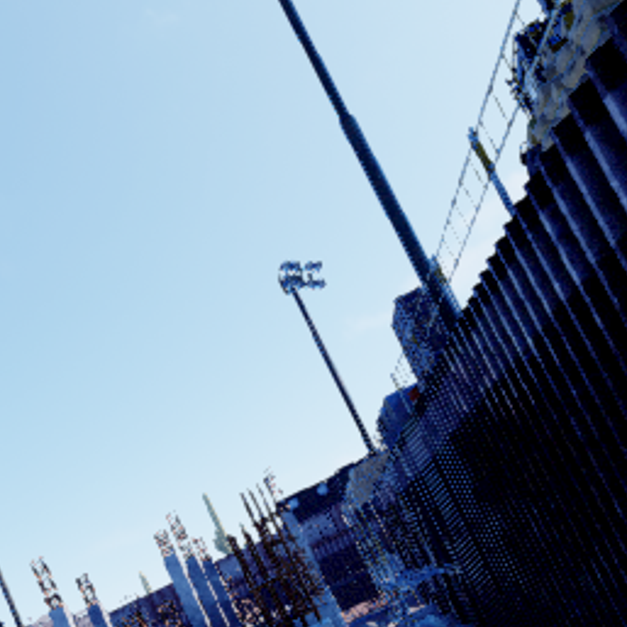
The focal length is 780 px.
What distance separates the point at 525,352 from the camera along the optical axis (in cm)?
1057

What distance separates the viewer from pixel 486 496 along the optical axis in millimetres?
15727

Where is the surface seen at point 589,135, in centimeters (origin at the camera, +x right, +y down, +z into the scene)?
(242, -145, 714)

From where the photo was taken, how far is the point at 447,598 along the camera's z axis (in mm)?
26688

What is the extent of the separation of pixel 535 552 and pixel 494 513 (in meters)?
1.80

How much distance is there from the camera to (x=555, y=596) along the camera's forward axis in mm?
13664

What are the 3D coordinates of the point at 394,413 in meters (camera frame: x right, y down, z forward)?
(2.80, 3.61, 26.33)

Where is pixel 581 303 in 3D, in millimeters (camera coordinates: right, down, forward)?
(2950, -25, 8603)

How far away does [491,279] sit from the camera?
10878mm

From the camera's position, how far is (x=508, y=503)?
561 inches

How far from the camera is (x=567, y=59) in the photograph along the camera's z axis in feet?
29.3

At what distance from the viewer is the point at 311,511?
67.2 metres

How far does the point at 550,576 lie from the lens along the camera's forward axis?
13717 mm
